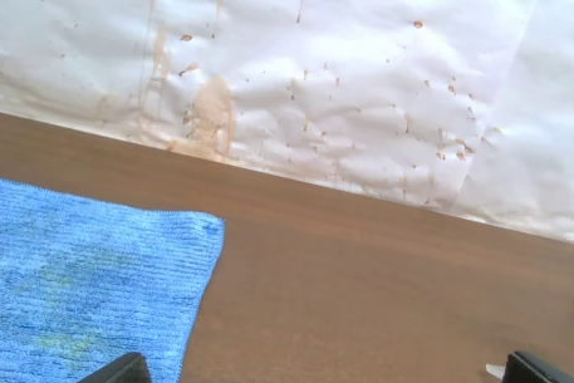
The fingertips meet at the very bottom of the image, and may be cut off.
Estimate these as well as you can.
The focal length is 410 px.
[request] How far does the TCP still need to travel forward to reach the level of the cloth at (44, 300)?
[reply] The forward distance from the fingertips along the tool axis to the cloth at (44, 300) is 16.1 centimeters.
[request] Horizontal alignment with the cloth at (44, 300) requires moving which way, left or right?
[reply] To line up with the cloth at (44, 300), the gripper must shift left.
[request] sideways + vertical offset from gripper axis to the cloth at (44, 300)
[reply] To line the gripper up with the cloth at (44, 300) in its own frame, it should move 21.3 centimeters to the left and 10.9 centimeters down.
